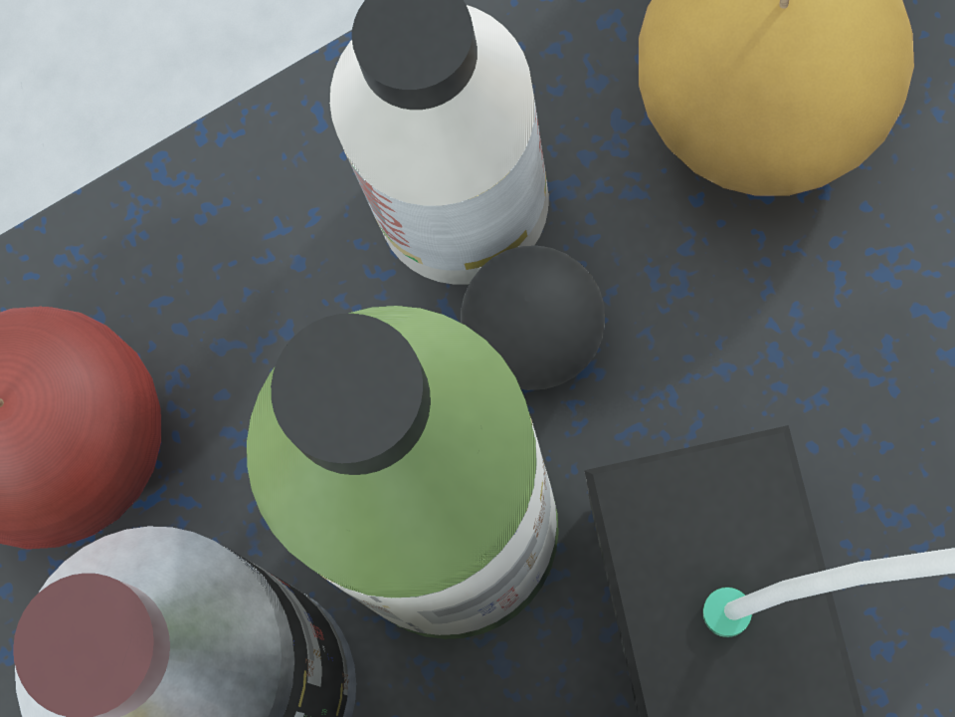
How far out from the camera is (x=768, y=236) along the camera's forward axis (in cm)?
53.3

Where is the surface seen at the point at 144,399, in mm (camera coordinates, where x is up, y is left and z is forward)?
(-12, 96, 495)

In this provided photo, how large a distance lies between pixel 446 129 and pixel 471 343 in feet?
0.25

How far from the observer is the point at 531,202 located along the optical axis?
0.51 metres

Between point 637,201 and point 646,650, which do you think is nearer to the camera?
point 646,650

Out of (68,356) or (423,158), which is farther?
(68,356)

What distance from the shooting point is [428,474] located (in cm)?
36.0

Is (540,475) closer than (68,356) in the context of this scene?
Yes

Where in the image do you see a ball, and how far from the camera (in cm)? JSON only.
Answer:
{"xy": [536, 314], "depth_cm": 49.0}

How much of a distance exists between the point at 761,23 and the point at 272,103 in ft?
0.55

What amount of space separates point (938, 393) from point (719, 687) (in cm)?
12.9

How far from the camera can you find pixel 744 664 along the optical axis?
1.455 feet

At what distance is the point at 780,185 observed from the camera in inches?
19.56

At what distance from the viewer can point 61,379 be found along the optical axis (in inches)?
18.79

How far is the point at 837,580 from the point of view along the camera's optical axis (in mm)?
382

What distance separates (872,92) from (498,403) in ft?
0.54

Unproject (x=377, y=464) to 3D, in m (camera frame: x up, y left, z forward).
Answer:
(-0.021, 0.020, 0.339)

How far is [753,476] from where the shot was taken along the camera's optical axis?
455mm
